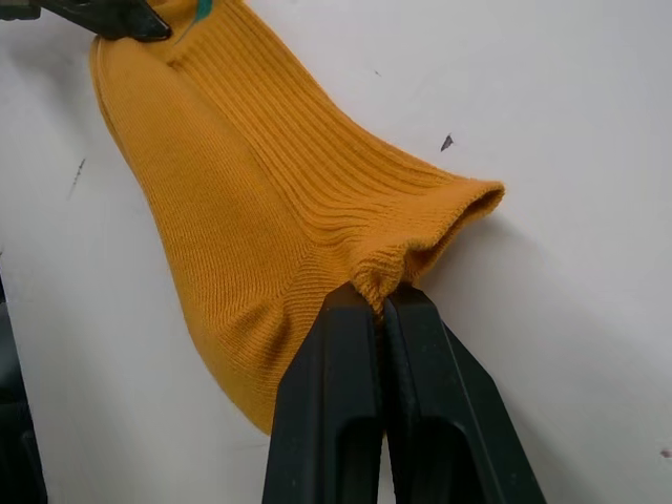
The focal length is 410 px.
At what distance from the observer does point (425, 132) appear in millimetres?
148

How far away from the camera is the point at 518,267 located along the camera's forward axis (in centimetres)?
11.9

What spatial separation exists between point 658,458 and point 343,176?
110mm

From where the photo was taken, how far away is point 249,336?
11.1 centimetres

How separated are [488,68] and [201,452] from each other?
6.48 inches

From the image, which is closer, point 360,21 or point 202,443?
point 202,443

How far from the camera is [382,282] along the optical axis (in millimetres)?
85

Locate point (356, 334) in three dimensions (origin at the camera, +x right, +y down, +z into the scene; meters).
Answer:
(0.003, 0.014, 0.067)

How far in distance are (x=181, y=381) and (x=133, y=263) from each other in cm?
5.1

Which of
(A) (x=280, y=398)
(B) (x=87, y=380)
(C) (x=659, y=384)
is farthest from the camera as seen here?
(B) (x=87, y=380)

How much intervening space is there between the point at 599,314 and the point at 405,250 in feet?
0.207

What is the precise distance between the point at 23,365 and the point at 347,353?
14.2 cm

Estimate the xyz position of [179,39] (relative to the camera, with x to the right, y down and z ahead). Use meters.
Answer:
(-0.070, -0.094, 0.183)

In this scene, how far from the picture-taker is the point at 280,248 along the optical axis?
0.123m

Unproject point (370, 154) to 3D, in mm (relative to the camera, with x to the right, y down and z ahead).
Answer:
(11, -30, 131)

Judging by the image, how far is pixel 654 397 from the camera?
102mm

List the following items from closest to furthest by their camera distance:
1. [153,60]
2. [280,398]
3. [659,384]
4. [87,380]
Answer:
1. [280,398]
2. [659,384]
3. [87,380]
4. [153,60]

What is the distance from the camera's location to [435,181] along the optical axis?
0.120 m

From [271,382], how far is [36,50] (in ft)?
0.793

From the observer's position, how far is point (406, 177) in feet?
0.404

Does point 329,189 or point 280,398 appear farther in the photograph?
point 329,189

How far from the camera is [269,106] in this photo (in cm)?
15.4

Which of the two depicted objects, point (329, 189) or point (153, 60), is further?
point (153, 60)
